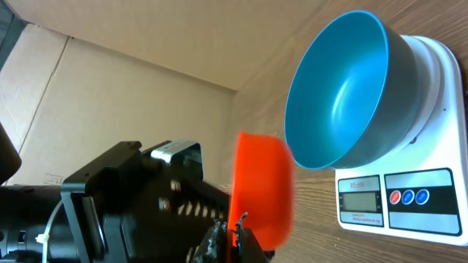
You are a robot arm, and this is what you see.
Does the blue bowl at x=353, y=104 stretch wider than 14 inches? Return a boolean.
False
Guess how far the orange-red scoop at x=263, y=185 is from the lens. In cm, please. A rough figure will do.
Approx. 11 centimetres.
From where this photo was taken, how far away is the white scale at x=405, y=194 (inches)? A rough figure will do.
Approx. 10 inches.
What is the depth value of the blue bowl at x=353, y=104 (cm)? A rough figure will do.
Approx. 33 centimetres.
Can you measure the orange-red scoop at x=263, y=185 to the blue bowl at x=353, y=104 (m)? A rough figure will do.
Approx. 0.26 metres.
